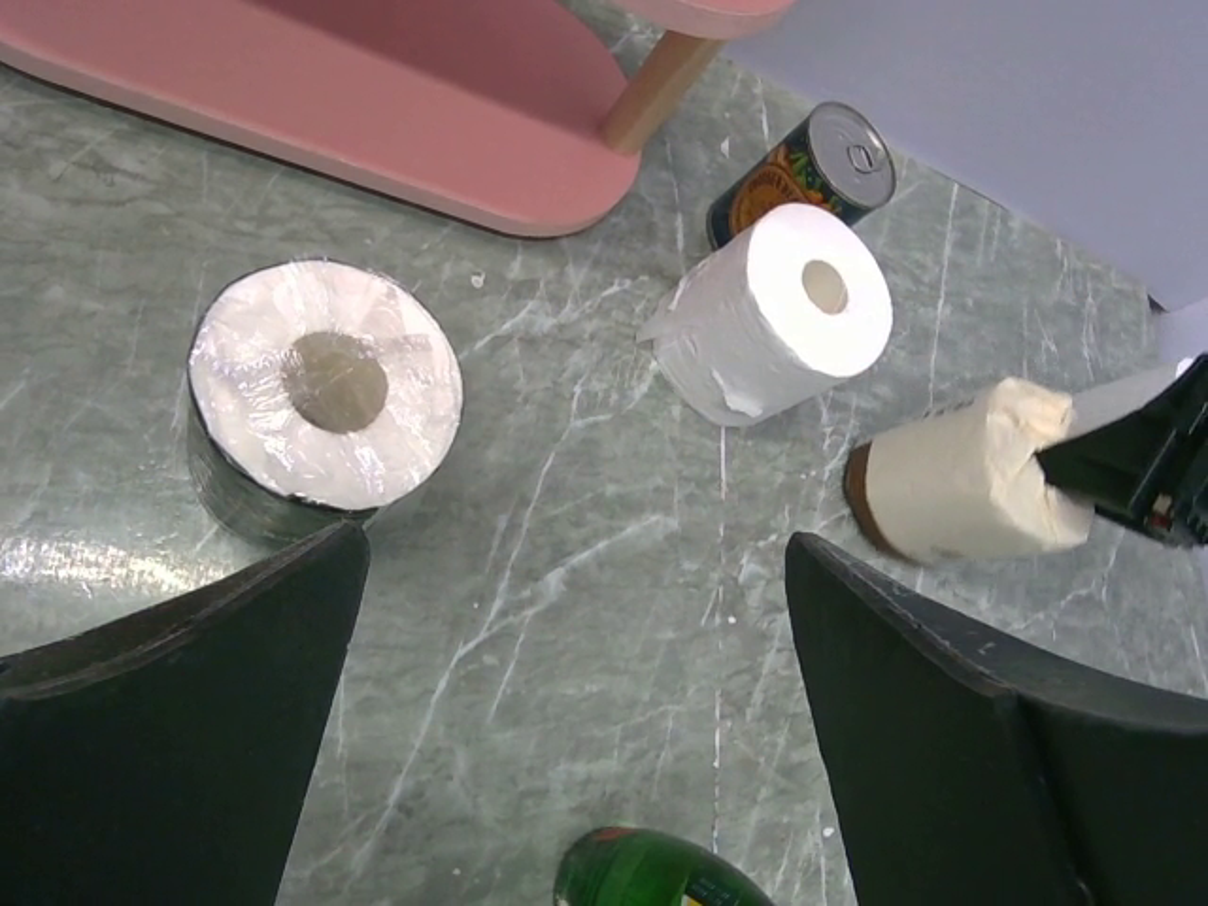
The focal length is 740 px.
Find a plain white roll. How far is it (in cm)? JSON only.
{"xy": [782, 316], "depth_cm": 40.4}
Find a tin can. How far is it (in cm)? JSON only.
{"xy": [833, 165], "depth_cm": 45.0}
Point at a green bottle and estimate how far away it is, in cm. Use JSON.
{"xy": [623, 867], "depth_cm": 32.7}
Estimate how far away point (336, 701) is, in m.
0.345
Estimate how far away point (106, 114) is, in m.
0.364
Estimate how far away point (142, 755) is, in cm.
7.9
